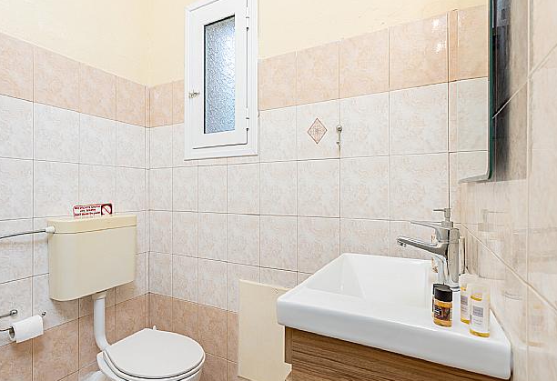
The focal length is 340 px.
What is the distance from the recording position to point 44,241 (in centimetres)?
149

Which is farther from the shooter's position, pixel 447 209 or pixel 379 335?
pixel 447 209

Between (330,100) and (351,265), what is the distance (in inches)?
28.6

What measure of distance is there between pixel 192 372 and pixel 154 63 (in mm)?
1731

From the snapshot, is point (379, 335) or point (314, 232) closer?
point (379, 335)

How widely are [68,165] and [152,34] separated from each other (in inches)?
39.4

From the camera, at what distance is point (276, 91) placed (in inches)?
65.2

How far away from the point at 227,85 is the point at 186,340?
1.32 meters

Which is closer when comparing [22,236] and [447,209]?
[447,209]

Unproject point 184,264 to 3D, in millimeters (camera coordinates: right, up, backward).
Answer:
(-542, -423, -1920)

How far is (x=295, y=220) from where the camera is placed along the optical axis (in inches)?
62.6

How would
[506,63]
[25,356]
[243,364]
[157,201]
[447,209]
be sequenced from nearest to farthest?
[506,63] → [447,209] → [25,356] → [243,364] → [157,201]

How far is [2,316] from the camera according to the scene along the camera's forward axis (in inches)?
51.8

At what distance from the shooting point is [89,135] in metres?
1.71

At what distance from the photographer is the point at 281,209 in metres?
1.62

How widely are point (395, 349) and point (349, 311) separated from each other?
4.1 inches

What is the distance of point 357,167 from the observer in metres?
1.46

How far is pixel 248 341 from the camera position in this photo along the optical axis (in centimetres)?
169

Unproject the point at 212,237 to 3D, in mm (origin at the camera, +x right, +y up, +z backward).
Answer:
(-359, -257, -1820)

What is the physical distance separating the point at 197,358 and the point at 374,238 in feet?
3.01

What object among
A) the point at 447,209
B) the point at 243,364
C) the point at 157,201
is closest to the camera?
the point at 447,209

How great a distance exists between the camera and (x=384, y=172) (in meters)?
1.40

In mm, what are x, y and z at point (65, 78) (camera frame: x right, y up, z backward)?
(-1025, 539, -1605)
